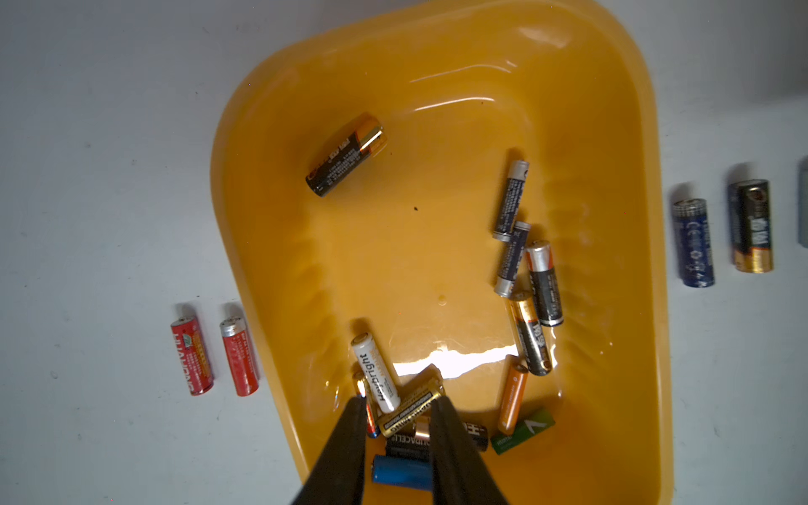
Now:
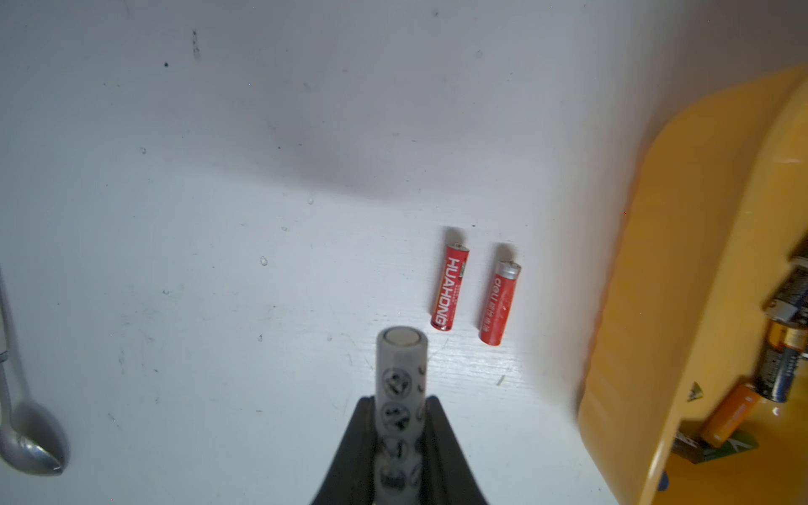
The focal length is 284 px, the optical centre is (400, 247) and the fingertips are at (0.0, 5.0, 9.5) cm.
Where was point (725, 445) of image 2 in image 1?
[520, 430]
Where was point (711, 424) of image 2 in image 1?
[501, 413]
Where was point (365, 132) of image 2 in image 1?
[79, 251]
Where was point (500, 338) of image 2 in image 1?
[245, 388]
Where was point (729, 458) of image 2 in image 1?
[529, 442]
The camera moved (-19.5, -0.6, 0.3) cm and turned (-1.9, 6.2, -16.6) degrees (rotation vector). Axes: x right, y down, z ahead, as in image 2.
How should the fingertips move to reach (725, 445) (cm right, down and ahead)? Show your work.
Same point in image 1: (520, 430)
Lens distortion: small
With the camera's turn undone = (520, 430) rotated by (1.9, -6.2, 16.6) degrees = (431, 433)
Parallax in x = 431 - 725 = -294 px
Pixels from centre = 431 - 400 = 31 px
Depth = (focal length · move right - pixels from centre · move ahead) / parallax = (284 · (-19.5) - 31 · 0.3) / (-294) = (-5538 - 9.3) / (-294) = -5547.3 / (-294) = 18.9 cm
Right of the camera ≈ 21.8 cm
Down from the camera ≈ 12.4 cm
Offset = (right, down, depth) - fingertips = (21.8, 12.4, 18.9) - (0.0, 5.0, 9.5) = (21.8, 7.4, 9.4) cm
Would the fingertips close on that exact spot? no
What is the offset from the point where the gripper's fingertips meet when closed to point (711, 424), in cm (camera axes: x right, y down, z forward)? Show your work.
Same point in image 1: (501, 413)
Lens distortion: small
With the camera's turn undone = (501, 413) rotated by (1.9, -6.2, 16.6) degrees = (419, 414)
Parallax in x = 419 - 711 = -292 px
Pixels from centre = 419 - 400 = 19 px
Depth = (focal length · move right - pixels from centre · move ahead) / parallax = (284 · (-19.5) - 19 · 0.3) / (-292) = (-5538 - 5.7) / (-292) = -5543.7 / (-292) = 19.0 cm
Right of the camera ≈ 21.0 cm
Down from the camera ≈ 11.2 cm
Offset = (right, down, depth) - fingertips = (21.0, 11.2, 19.0) - (0.0, 5.0, 9.5) = (21.0, 6.2, 9.5) cm
Would the fingertips close on that exact spot? no
